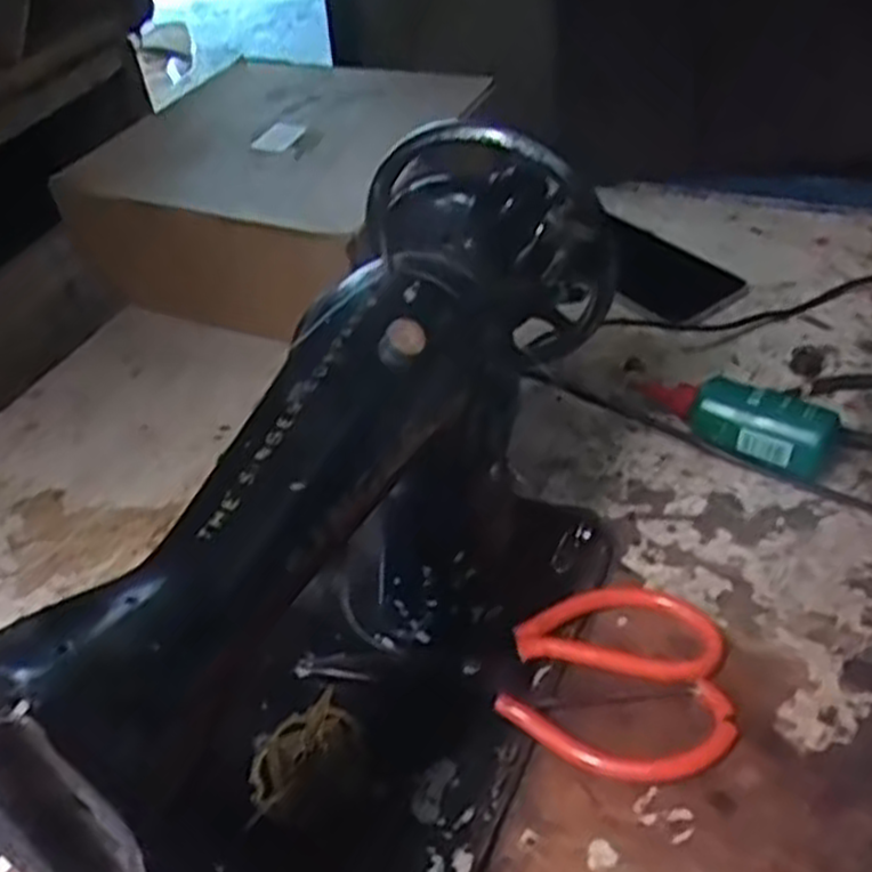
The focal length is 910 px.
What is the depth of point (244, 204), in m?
0.658
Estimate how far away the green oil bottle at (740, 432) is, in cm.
53.2
